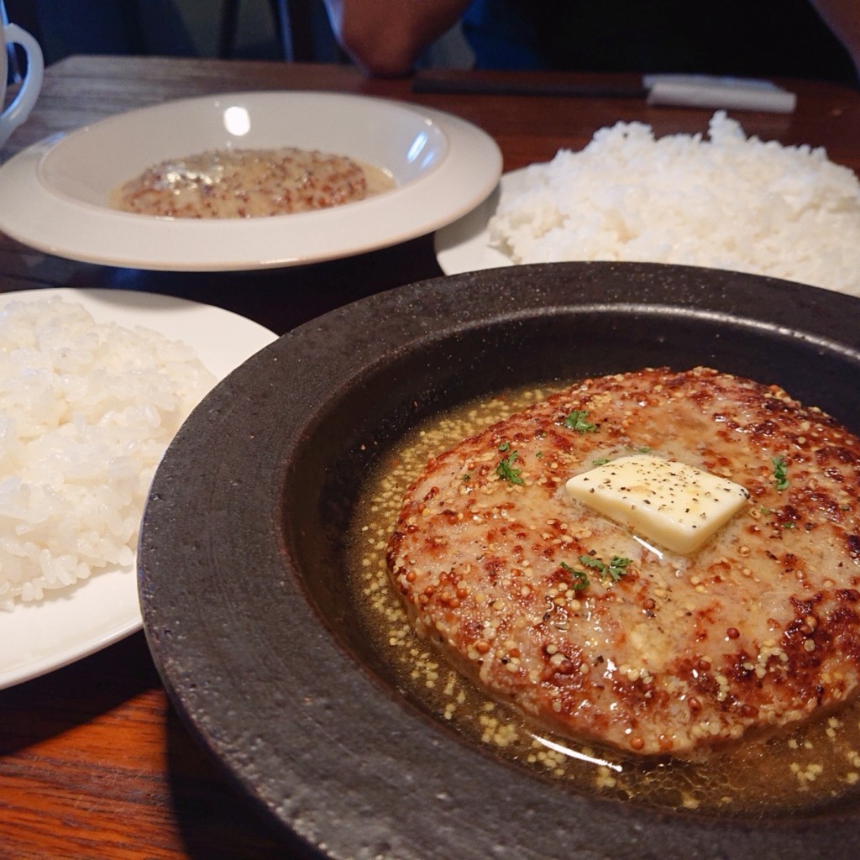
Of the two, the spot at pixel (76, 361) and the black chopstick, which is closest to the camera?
spot at pixel (76, 361)
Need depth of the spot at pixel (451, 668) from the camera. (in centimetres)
35.2
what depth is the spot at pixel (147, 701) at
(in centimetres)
35.9
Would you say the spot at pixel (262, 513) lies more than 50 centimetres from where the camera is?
no
